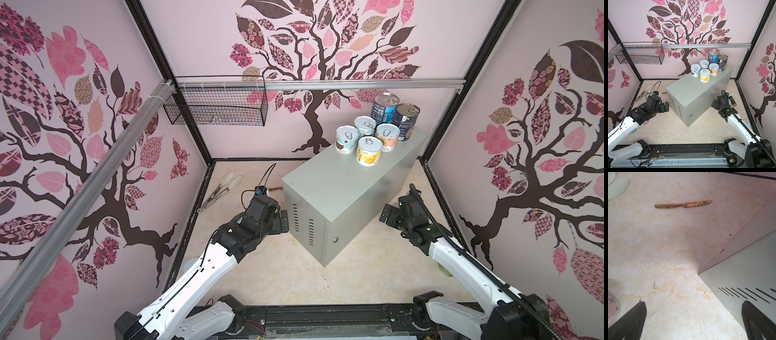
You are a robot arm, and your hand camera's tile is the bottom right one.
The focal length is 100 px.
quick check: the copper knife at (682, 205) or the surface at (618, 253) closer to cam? surface at (618, 253)
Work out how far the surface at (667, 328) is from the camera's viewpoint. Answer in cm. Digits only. 26.7
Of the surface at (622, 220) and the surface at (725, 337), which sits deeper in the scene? surface at (622, 220)
